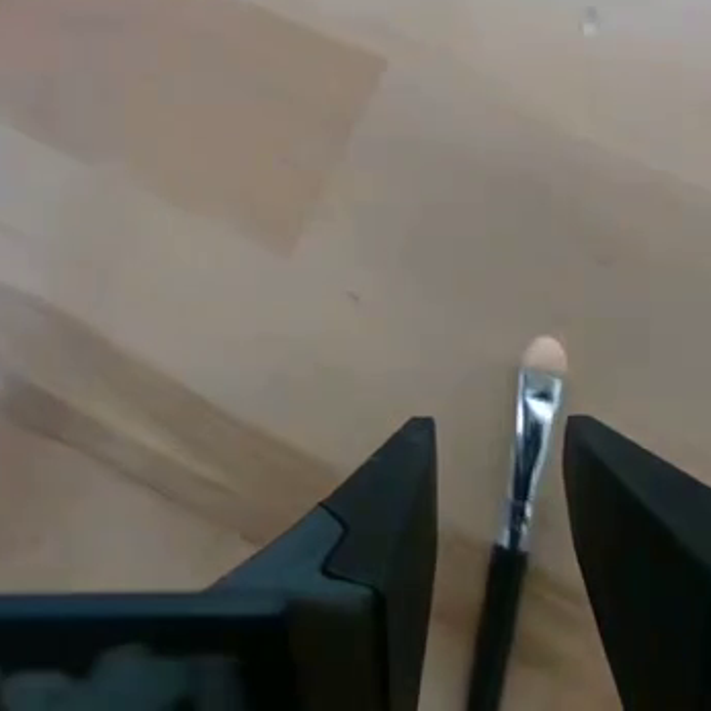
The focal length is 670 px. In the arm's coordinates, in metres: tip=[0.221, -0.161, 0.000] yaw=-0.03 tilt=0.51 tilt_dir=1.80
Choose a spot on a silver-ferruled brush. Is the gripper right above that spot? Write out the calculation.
Silver-ferruled brush: at (519, 466)
Going straight down, the gripper lands at: (516, 446)
Offset right in the picture ≈ 0.000 m
Offset up in the picture ≈ -0.003 m
Picture right, in the arm's axes = (cos(yaw), sin(yaw)) = (cos(-0.03), sin(-0.03)) = (1.000, -0.030)
Picture up, in the arm's axes = (-sin(yaw), cos(yaw)) = (0.030, 1.000)
Move = offset right * picture right + offset up * picture up = 0.000 * (1.000, -0.030) + (-0.003) * (0.030, 1.000) = (0.000, -0.003) m
New position = tip + move = (0.221, -0.161) + (0.000, -0.003) = (0.221, -0.164) m
Distance to move = sqrt(0.000^2 + (-0.003)^2) = 0.003 m
Lined up (within 0.02 m)? 0.003 < 0.02, so yes
